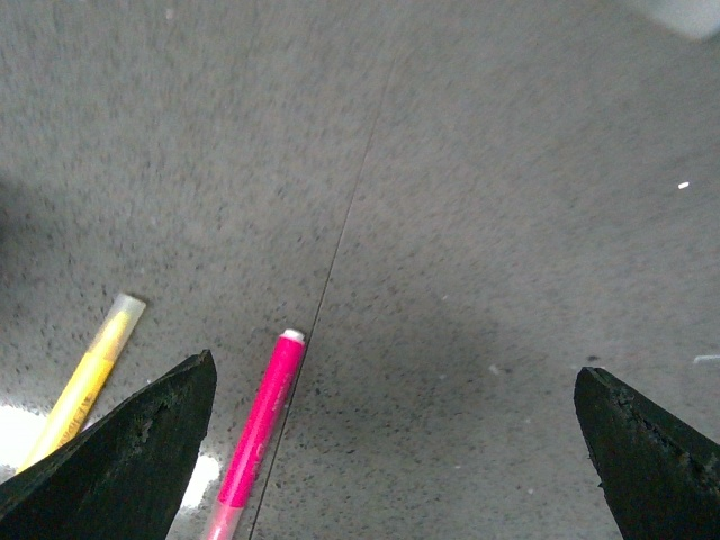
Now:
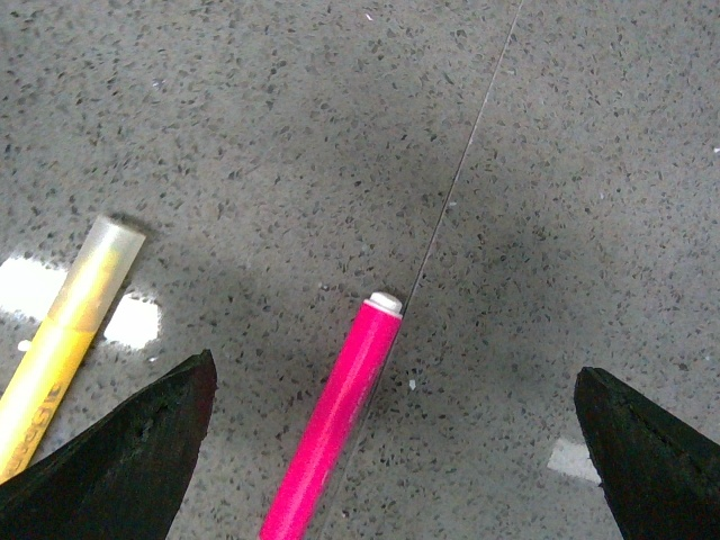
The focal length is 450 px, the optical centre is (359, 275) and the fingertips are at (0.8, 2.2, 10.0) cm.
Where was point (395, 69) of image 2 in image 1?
[291, 201]
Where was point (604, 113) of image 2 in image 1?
[424, 216]
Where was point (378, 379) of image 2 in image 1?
[294, 387]
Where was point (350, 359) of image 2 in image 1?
[272, 372]
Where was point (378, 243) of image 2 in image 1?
[288, 301]
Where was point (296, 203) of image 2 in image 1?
[236, 280]
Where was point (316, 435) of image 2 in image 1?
[252, 424]
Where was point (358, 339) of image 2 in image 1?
[277, 358]
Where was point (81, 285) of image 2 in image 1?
[108, 331]
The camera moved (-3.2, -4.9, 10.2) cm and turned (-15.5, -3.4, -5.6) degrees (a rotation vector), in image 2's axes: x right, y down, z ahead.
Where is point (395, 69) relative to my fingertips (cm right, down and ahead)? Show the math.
Same point in image 1: (291, 201)
Lens distortion: small
Corrected for the turn = (291, 201) rotated by (15.5, 3.4, 5.6) degrees = (328, 62)
Shift in x = 328 − 395 = -67 px
Pixels from centre = 328 − 359 = -31 px
Depth = (focal length × move right − pixels from centre × move ahead) / shift = (450 × (-3.2) − (-31) × 10.2) / (-67) = (-1440 − (-316.2)) / (-67) = -1123.8 / (-67) = 16.8 cm
Right of the camera = (x − centre x) × depth / focal length = (395 − 359) × 16.8 / 450 = 1.3 cm
Down from the camera = (y − centre y) × depth / focal length = (69 − 275) × 16.8 / 450 = -7.7 cm
Offset = (right, down, depth) − fingertips = (1.3, -7.7, 16.8) − (0.8, 2.2, 10.0) = (0.5, -9.9, 6.8) cm
If I closed now, would that point be between the fingertips? no
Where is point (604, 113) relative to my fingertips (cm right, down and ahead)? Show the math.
Same point in image 1: (424, 216)
Lens distortion: small
Corrected for the turn = (424, 216) rotated by (15.5, 3.4, 5.6) degrees = (470, 92)
Shift in x = 470 − 604 = -134 px
Pixels from centre = 470 − 359 = 111 px
Depth = (focal length × move right − pixels from centre × move ahead) / shift = (450 × (-3.2) − 111 × 10.2) / (-134) = (-1440 − 1132.2) / (-134) = -2572.2 / (-134) = 19.2 cm
Right of the camera ≈ 10.6 cm
Down from the camera ≈ -7.0 cm
Offset = (right, down, depth) − fingertips = (10.6, -7.0, 19.2) − (0.8, 2.2, 10.0) = (9.8, -9.2, 9.2) cm
If I closed now, would that point be between the fingertips? no
